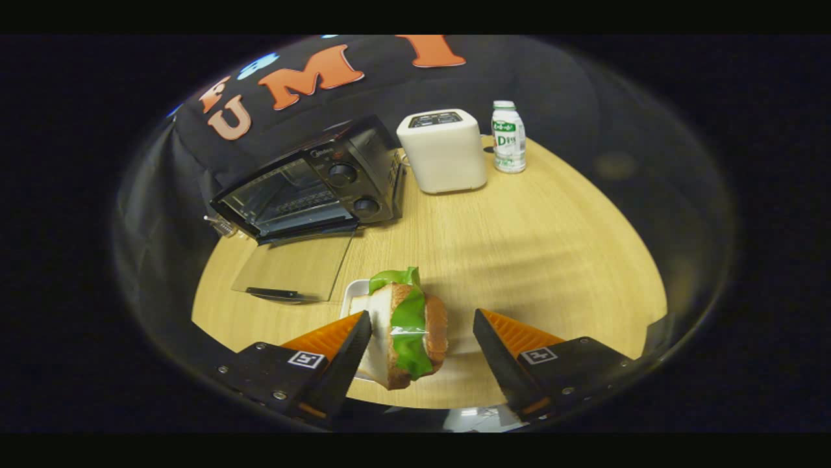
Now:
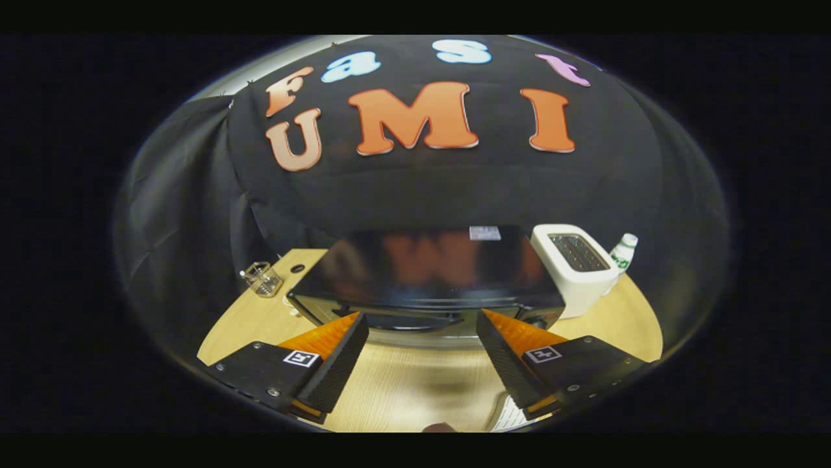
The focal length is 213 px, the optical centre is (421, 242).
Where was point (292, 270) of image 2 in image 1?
hidden
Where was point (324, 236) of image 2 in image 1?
hidden
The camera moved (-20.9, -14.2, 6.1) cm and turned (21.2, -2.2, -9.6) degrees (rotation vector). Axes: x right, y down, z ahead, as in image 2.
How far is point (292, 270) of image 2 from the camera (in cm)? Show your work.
In image 1: hidden, so can't triangulate
Depth: about 68.2 cm
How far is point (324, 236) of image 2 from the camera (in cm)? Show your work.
In image 1: hidden, so can't triangulate
Depth: about 79.2 cm
